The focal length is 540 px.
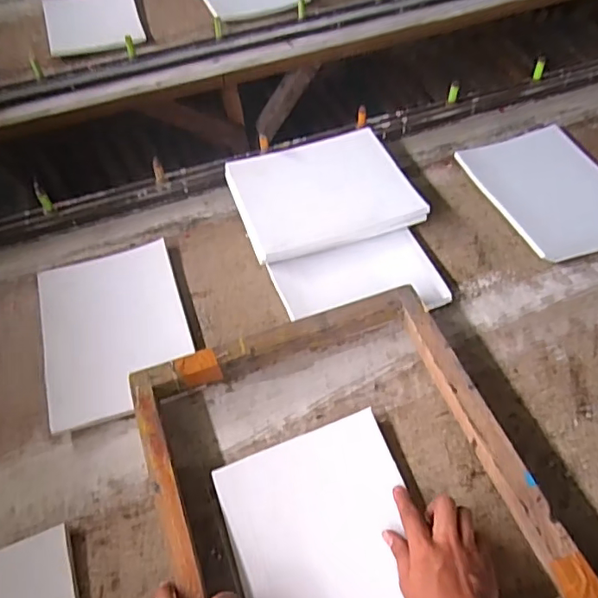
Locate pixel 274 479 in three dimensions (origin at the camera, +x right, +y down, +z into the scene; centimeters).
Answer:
(-2.9, 21.1, 63.5)

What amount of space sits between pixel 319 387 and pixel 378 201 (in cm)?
31.8

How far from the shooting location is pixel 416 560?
54.2 centimetres

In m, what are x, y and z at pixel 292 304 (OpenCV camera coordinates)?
(-0.009, 0.008, 0.777)

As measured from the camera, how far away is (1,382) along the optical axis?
2.361 feet

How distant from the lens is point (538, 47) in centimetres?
172.4

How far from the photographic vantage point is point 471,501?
24.72 inches

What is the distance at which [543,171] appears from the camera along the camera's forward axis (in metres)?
0.887

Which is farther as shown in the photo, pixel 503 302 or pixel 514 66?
pixel 514 66

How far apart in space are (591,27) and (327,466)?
1.743m

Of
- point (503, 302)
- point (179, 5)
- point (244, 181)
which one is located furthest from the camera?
point (179, 5)

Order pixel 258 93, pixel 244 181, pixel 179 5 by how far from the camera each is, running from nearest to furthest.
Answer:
pixel 244 181
pixel 179 5
pixel 258 93

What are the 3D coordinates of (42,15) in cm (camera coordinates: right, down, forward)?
(-55.7, -61.7, 117.7)

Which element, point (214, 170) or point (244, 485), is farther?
point (214, 170)

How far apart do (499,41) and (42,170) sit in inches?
53.95

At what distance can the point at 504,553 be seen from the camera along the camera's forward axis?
0.595 m

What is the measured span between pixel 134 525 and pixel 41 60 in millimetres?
954

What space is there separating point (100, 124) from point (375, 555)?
1.316 m

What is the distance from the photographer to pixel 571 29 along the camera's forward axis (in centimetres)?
170.7

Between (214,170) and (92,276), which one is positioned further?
(214,170)

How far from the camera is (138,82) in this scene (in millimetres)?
1068

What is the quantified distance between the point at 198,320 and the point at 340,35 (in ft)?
2.383

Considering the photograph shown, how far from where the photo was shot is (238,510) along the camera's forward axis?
2.019 ft
